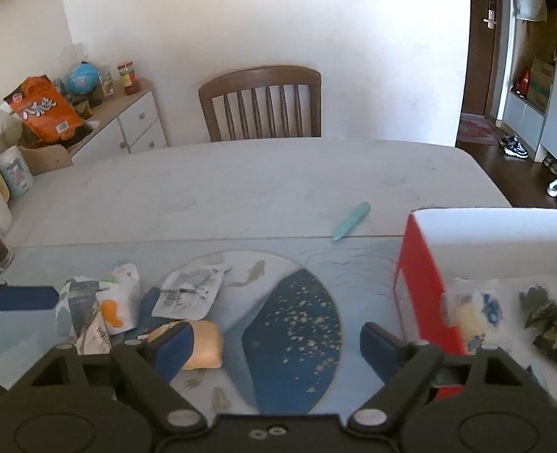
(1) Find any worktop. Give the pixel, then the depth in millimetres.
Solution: x=243, y=184, 513 millimetres
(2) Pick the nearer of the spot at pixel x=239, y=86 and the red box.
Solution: The red box, it seems.
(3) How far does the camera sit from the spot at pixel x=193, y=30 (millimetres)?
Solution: About 994 millimetres.
